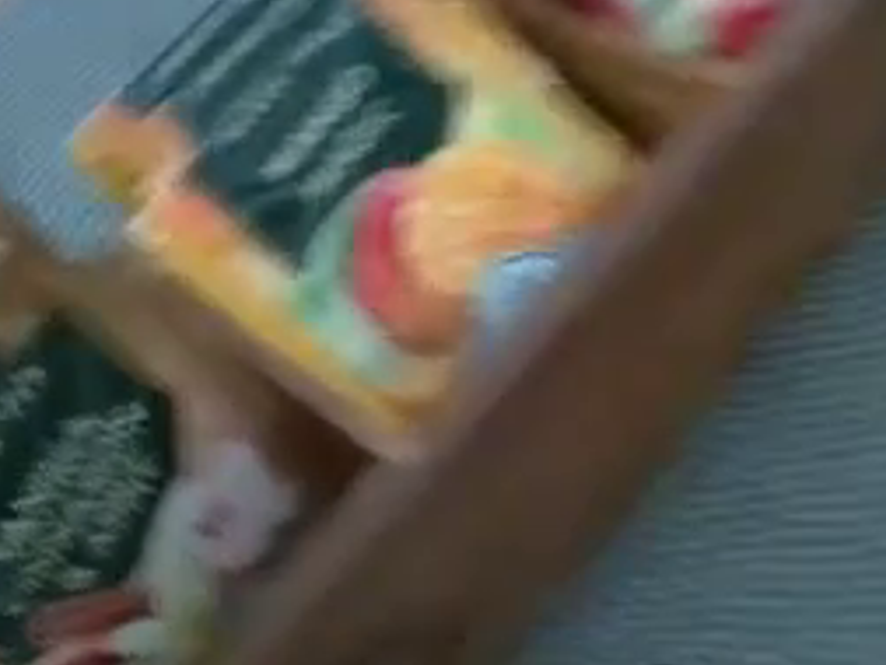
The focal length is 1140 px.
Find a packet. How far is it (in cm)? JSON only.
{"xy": [355, 159], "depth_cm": 18.9}
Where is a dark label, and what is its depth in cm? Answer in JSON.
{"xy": [299, 92], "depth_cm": 19.0}
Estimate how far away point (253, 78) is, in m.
0.190
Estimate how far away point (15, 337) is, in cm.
16.6
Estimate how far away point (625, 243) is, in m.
0.171
